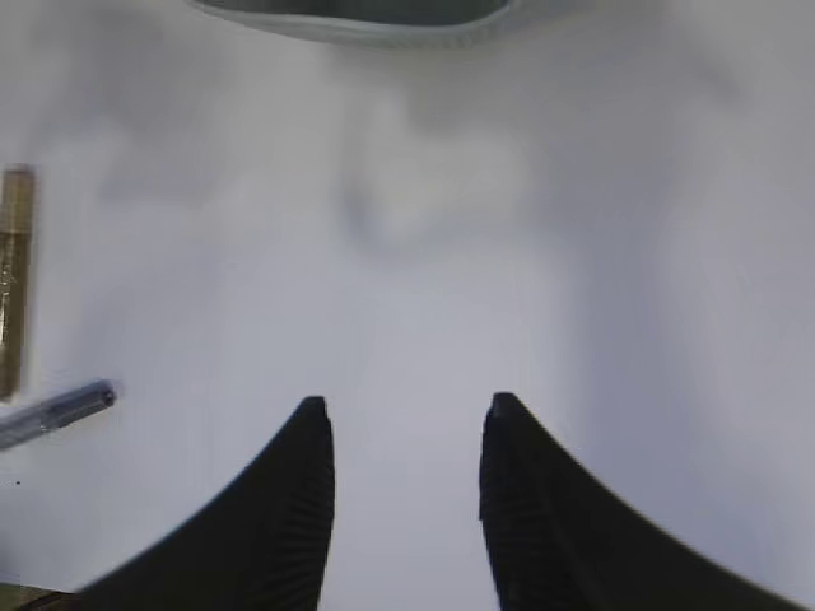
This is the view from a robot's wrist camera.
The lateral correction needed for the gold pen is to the left.
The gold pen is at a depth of 34.4 centimeters.
